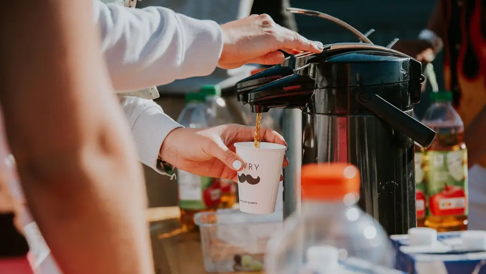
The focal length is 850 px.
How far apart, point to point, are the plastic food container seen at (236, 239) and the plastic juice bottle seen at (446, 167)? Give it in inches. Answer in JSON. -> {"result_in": 14.9}
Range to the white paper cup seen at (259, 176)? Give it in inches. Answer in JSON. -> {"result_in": 43.9}
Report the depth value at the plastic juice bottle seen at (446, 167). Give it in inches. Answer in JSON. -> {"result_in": 56.4}
